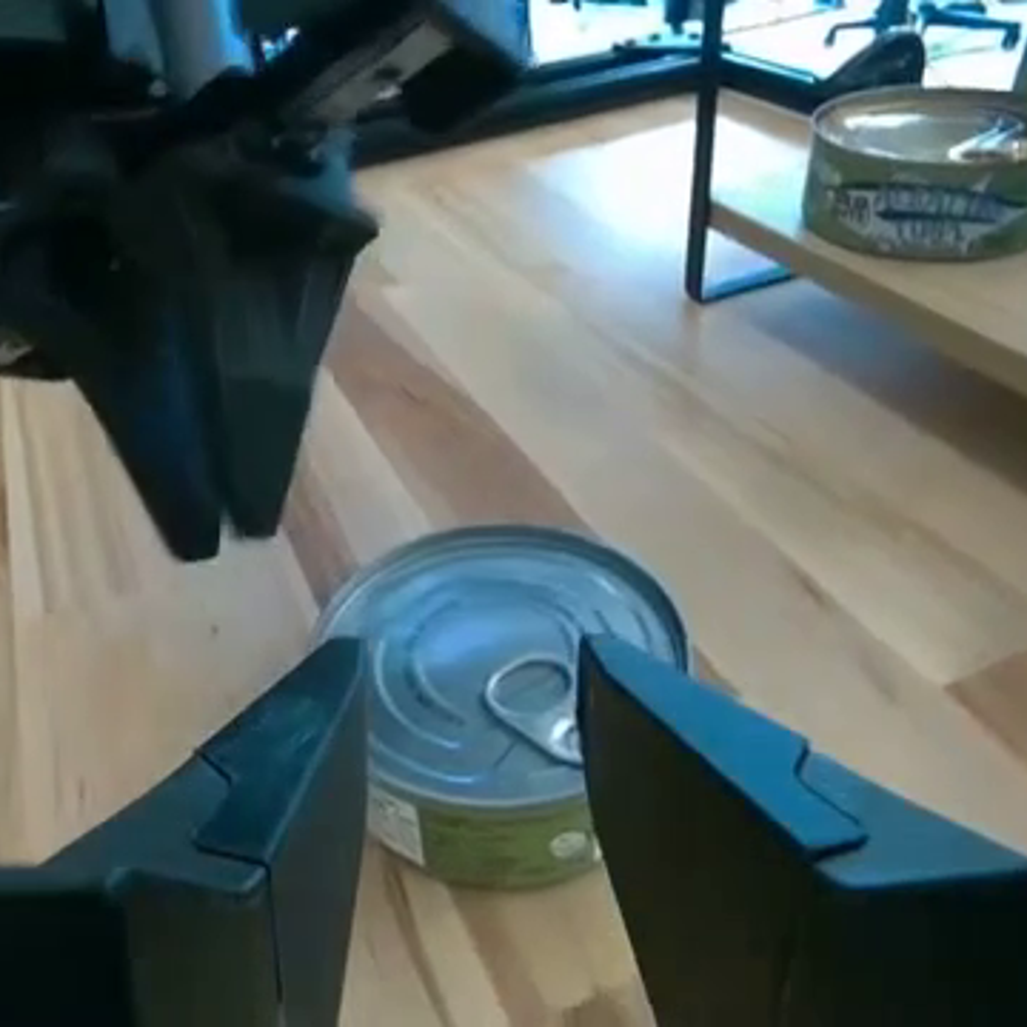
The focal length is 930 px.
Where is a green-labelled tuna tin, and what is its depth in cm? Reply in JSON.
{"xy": [472, 609], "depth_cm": 21.8}
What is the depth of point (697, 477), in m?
0.304
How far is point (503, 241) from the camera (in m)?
0.477
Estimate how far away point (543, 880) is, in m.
0.196
